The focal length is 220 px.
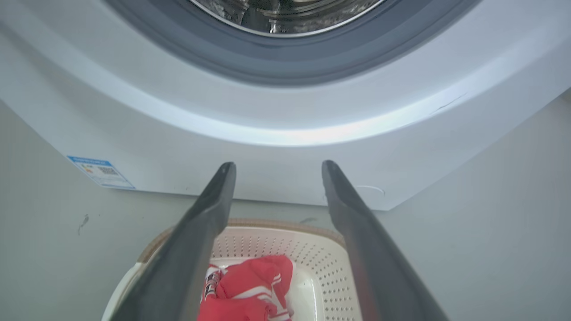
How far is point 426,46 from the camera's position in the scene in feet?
0.625

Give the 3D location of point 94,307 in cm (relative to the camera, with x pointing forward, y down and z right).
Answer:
(34.6, 25.7, -31.4)

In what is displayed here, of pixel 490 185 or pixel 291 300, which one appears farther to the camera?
pixel 490 185

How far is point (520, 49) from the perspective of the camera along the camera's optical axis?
17.6 cm

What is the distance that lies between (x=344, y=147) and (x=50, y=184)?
0.601m

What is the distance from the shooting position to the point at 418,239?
485mm

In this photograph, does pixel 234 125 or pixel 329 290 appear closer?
pixel 234 125

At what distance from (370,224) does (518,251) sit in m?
0.724

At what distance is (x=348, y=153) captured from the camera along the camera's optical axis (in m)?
0.295

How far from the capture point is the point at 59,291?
350 mm

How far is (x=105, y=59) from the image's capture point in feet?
0.699

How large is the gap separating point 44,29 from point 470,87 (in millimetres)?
402

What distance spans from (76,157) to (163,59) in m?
0.269

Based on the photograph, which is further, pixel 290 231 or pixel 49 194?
pixel 49 194

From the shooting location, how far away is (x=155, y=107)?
252 mm

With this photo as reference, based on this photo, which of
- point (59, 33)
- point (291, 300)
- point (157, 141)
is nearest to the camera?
point (59, 33)

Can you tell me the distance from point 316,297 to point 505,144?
81.7 centimetres

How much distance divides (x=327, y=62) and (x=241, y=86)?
0.093 meters

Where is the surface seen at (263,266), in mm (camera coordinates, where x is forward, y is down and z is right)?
(344, 178, -31)

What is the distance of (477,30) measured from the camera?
176mm

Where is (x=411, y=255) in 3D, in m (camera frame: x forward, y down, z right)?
(0.461, 0.219, 0.274)

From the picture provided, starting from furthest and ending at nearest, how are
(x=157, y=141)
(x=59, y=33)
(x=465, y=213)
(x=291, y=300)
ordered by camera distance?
(x=465, y=213) > (x=291, y=300) > (x=157, y=141) > (x=59, y=33)

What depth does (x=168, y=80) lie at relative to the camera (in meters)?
0.233
